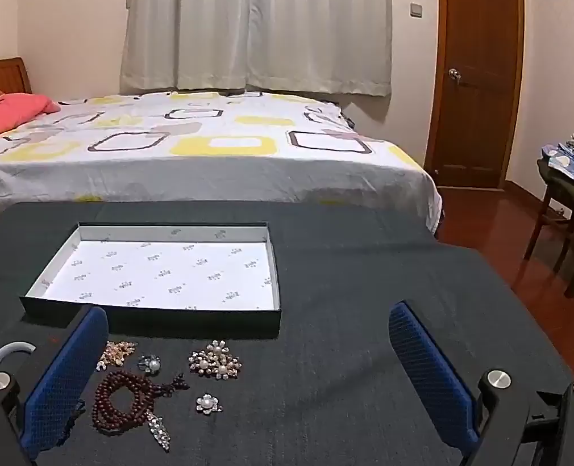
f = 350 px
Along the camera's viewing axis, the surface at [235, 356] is 35.1 centimetres out.
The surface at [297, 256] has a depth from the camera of 53.5 centimetres.
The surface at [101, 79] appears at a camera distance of 186.2 centimetres.
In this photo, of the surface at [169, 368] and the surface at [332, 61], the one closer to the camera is the surface at [169, 368].
